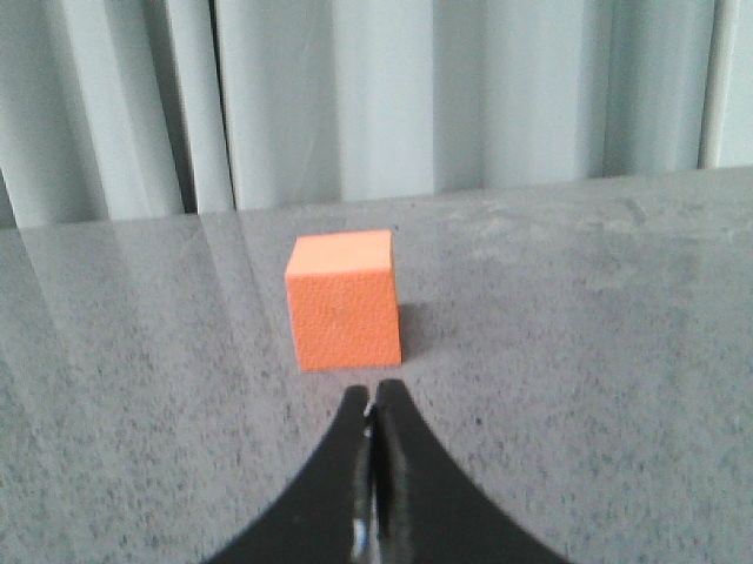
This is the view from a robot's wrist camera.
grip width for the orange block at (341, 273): 59 mm
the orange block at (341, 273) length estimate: 84 mm
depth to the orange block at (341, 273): 310 mm
